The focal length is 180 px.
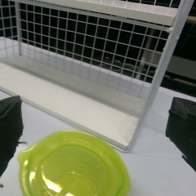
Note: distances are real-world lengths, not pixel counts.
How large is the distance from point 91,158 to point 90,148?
0.013m

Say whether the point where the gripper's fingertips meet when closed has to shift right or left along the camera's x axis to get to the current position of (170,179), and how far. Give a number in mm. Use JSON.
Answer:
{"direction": "right", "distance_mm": 105}

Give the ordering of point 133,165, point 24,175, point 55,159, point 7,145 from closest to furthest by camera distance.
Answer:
point 7,145 → point 24,175 → point 55,159 → point 133,165

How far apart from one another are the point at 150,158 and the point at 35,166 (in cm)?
18.5

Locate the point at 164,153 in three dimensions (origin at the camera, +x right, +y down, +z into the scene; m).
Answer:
(0.105, 0.090, 0.300)

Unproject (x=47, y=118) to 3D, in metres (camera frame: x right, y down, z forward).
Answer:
(-0.093, 0.039, 0.320)

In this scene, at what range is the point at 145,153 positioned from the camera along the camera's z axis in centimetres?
29.2

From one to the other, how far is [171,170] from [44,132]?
20.2 centimetres

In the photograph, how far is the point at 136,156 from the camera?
0.284 m

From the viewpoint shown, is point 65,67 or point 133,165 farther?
point 65,67

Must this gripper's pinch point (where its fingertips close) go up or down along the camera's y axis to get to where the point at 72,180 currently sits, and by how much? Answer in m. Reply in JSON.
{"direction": "down", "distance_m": 0.074}

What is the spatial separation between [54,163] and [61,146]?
0.023m

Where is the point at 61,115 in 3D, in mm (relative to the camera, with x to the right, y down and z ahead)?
(-66, 32, 315)

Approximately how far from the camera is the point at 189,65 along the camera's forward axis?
158.2 cm

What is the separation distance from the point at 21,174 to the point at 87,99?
22.7 cm

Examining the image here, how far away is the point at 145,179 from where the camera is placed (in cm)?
25.3

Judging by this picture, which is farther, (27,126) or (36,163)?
(27,126)

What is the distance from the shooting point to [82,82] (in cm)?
43.2

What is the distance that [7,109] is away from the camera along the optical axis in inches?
2.96

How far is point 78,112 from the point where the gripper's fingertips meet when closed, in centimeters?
22.0

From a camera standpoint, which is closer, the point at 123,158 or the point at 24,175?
the point at 24,175

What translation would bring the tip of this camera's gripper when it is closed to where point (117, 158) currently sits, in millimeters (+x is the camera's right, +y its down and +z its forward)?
(25, 60, 85)

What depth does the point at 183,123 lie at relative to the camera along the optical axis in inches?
3.45

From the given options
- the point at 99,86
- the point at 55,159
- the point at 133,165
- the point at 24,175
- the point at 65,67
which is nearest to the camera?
the point at 24,175

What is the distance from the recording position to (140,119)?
0.908 ft

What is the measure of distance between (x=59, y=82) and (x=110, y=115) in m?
0.151

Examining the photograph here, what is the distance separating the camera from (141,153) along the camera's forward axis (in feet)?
0.954
